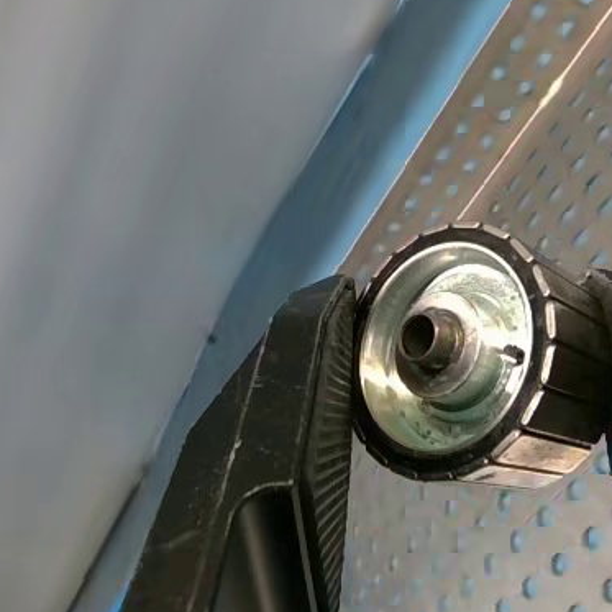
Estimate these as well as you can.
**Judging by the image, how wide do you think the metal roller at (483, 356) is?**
36mm

